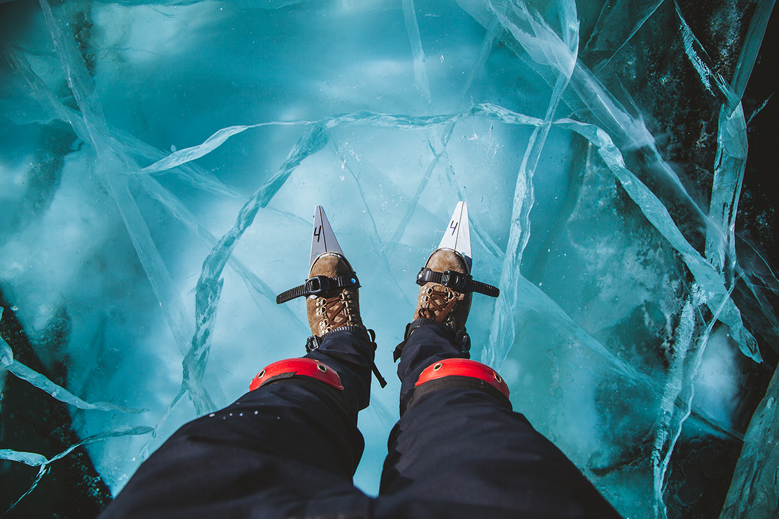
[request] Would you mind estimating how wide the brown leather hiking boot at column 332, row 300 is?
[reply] Around 0.120 metres across.
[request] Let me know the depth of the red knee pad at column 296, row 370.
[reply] 0.621 metres.
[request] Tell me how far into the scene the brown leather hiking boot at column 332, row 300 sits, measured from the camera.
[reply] That's 0.917 metres.
